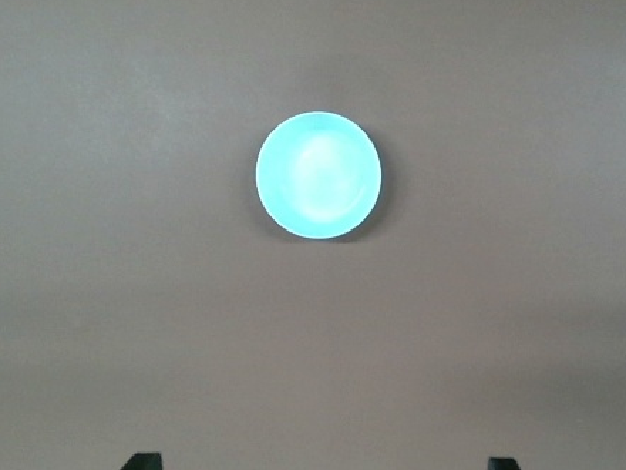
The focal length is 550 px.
Give me the direct distance from the surface at (332, 137) to the blue bowl at (317, 177). Reply in plain English.
=> I get 42 millimeters.
From this vantage point, how far off is the surface at (373, 77)? Reply in plain English.
=> It's 554 millimeters away.
Find the real distance, not the image one, between the surface at (340, 175) and the surface at (366, 87). Reply in plain English.
=> Somewhere around 91 millimeters.
the depth at the blue bowl at (317, 177)? Reply in plain English.
=> Approximately 566 millimeters.
